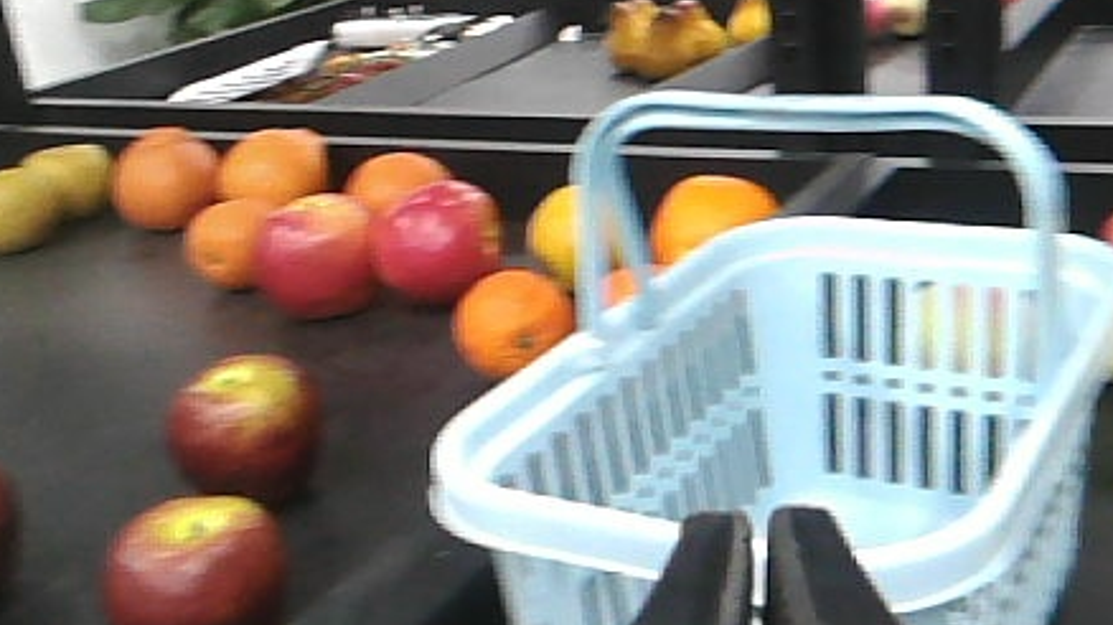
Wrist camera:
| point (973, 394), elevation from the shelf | 8 cm |
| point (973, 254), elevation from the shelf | 14 cm |
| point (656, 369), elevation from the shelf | 13 cm |
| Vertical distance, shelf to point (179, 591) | 7 cm |
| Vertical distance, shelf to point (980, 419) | 7 cm |
